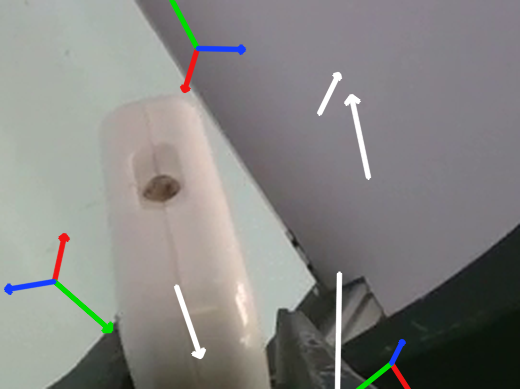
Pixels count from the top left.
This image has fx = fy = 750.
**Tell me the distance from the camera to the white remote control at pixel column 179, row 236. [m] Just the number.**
0.105

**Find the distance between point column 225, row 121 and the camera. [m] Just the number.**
0.788

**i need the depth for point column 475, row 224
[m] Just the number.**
0.721

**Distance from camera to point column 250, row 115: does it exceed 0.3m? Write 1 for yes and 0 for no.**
1

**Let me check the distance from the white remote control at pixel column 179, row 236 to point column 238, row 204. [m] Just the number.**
0.590

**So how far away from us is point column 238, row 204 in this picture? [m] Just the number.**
0.695

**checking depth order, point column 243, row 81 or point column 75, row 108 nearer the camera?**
point column 75, row 108

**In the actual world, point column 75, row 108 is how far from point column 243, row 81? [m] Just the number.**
0.232

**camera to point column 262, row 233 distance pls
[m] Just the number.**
0.705

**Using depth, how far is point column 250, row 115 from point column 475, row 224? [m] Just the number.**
0.247

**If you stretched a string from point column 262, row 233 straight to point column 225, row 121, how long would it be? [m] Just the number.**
0.145

